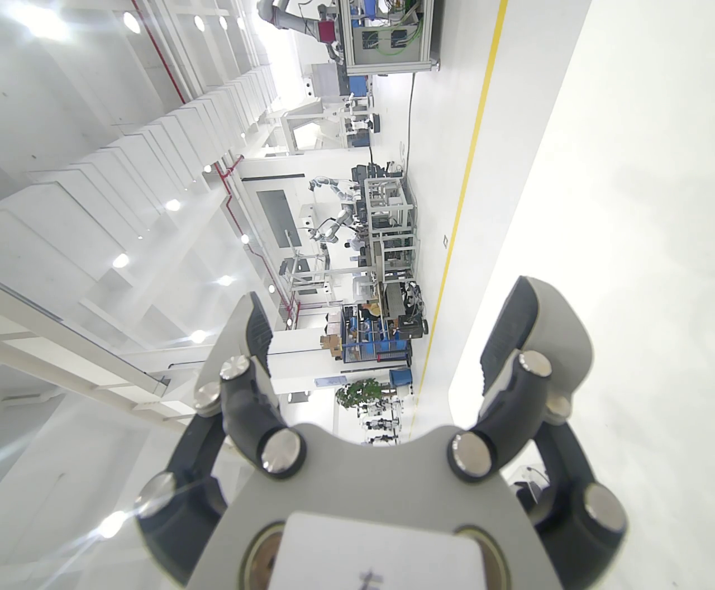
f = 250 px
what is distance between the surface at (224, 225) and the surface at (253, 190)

about 1.12 metres

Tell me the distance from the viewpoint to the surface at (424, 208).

about 3.64 metres

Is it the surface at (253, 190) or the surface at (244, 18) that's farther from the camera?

the surface at (253, 190)

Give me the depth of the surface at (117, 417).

about 4.04 metres

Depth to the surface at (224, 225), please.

about 5.51 metres

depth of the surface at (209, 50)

about 3.95 metres

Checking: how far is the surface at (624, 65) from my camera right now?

about 0.20 metres

